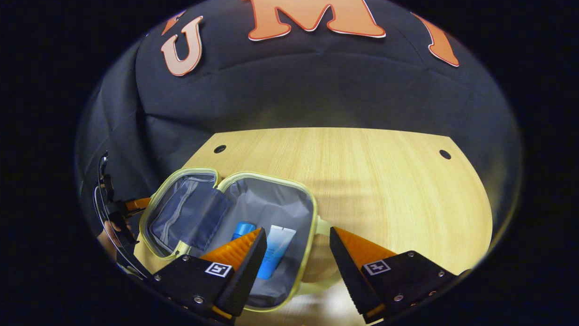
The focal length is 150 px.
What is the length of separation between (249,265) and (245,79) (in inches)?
19.66

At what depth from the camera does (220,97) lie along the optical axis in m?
0.462

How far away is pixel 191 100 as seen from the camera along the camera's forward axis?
18.92 inches

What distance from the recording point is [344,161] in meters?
0.392

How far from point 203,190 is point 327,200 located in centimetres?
29.9

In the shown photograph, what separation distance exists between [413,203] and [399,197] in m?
0.042

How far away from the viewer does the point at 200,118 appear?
56.4 cm

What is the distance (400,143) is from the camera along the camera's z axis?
0.403 m

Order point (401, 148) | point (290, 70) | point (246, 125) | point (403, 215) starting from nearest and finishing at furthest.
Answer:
1. point (403, 215)
2. point (290, 70)
3. point (401, 148)
4. point (246, 125)

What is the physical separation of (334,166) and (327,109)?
0.700 ft

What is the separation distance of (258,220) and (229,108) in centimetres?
45.3

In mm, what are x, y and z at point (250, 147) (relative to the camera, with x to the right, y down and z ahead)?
(-138, -64, 523)

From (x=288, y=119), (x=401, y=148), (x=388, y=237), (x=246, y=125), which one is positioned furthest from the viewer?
(x=246, y=125)

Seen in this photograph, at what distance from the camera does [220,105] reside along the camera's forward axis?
19.43 inches

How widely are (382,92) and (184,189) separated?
0.652m

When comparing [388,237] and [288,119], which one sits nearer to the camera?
[388,237]

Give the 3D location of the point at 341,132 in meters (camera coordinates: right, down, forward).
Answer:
(0.178, -0.119, 0.498)

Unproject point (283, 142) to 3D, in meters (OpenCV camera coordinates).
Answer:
(-0.019, -0.079, 0.509)

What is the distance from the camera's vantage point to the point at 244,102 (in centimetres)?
47.3

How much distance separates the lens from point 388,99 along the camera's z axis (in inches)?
13.47

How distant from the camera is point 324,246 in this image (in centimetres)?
22.9

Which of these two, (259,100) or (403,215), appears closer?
(403,215)

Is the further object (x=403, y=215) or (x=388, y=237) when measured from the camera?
(x=403, y=215)
